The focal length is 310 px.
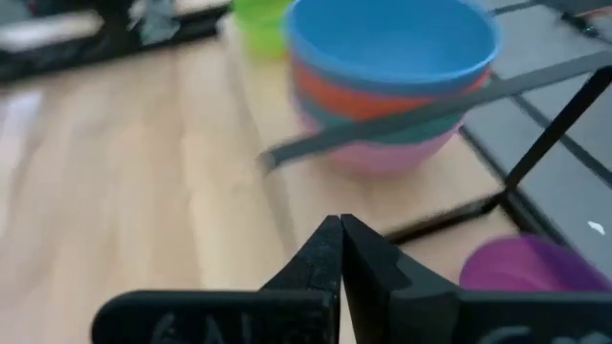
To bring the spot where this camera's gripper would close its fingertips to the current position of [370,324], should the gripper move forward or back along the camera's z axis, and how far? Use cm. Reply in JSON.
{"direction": "back", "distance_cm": 3.9}

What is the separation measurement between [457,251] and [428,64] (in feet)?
0.556

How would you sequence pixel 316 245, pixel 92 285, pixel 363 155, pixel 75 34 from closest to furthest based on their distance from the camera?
pixel 316 245 < pixel 363 155 < pixel 92 285 < pixel 75 34

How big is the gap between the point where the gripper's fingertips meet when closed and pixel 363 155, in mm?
131

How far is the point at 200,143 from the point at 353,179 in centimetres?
20.3

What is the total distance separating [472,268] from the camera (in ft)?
0.883

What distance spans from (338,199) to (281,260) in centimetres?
8.0

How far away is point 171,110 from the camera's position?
1.387ft

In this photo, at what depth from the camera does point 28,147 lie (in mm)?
395

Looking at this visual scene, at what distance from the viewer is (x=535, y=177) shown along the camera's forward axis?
130.7cm

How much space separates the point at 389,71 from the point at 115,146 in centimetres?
34.1

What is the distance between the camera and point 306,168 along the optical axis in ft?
0.994

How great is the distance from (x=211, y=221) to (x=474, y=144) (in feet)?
0.941

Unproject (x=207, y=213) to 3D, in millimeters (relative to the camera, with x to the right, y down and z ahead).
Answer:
(-105, 41, 326)

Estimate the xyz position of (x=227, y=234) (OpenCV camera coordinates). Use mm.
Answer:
(-80, 60, 311)

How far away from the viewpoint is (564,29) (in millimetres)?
1878

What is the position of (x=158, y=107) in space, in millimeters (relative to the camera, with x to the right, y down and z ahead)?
(-206, -93, 428)

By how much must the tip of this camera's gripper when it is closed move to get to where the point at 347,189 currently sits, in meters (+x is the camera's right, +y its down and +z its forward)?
(0.027, -0.004, 0.176)

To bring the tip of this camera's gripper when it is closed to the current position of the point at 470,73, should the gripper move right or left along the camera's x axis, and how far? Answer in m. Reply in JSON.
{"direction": "right", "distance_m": 0.084}

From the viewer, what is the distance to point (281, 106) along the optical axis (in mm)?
355

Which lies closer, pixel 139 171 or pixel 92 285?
pixel 92 285

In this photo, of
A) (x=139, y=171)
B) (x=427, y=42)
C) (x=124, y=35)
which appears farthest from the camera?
(x=124, y=35)

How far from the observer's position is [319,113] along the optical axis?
0.217 meters

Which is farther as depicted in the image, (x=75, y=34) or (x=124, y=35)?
(x=75, y=34)

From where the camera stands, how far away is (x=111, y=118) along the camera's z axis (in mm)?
420

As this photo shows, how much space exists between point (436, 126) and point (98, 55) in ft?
1.709

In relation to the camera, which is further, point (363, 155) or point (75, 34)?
point (75, 34)
